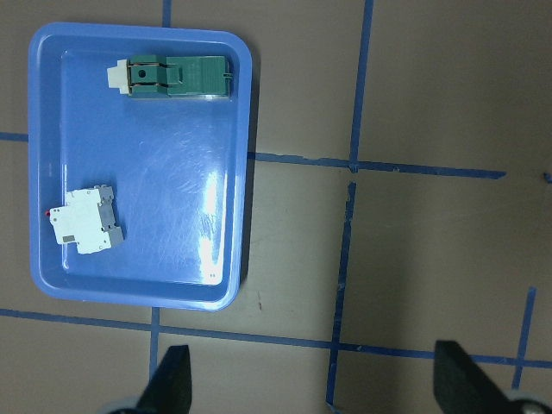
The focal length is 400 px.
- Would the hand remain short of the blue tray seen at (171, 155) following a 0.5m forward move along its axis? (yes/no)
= No
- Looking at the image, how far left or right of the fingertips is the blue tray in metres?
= 0.149 left
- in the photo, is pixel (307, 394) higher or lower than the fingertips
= Lower
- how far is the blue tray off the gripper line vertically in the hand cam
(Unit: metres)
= 0.085 up
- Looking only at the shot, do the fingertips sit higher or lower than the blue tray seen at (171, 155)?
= Lower
